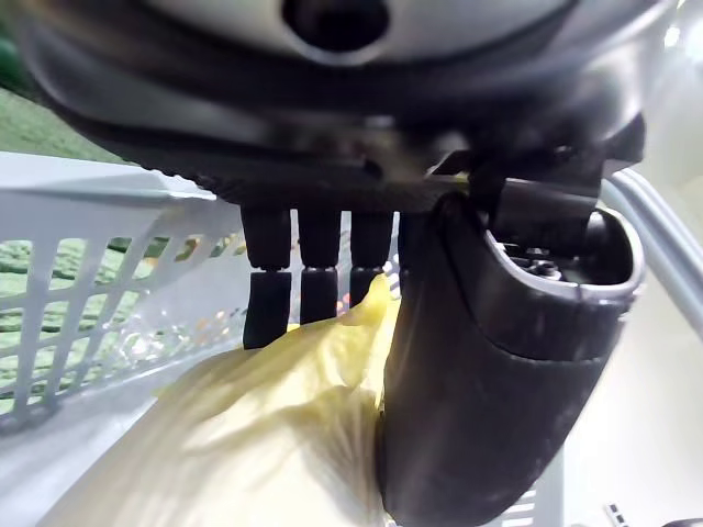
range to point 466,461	2.2 inches
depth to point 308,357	3.6 inches
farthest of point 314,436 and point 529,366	point 314,436
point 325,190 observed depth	3.2 inches
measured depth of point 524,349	1.7 inches
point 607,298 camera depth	1.6 inches
